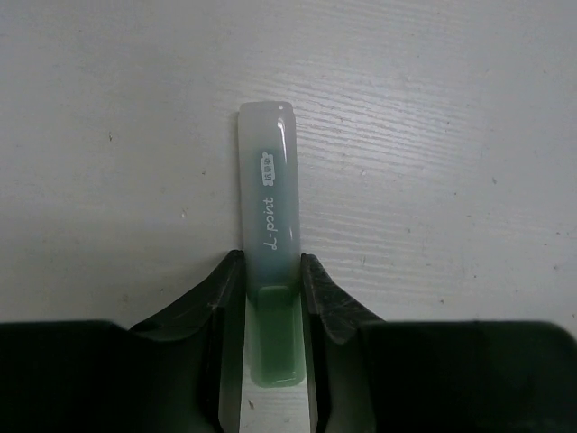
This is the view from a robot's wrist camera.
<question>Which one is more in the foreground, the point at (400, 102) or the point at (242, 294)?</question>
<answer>point at (242, 294)</answer>
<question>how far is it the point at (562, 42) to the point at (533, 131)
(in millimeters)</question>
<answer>46</answer>
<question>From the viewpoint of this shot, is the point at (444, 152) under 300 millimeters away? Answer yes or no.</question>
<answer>Yes.</answer>
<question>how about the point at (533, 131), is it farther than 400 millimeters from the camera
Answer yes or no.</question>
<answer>No.</answer>
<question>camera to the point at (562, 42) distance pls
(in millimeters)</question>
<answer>174</answer>
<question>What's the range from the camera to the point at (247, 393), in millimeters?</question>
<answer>159</answer>
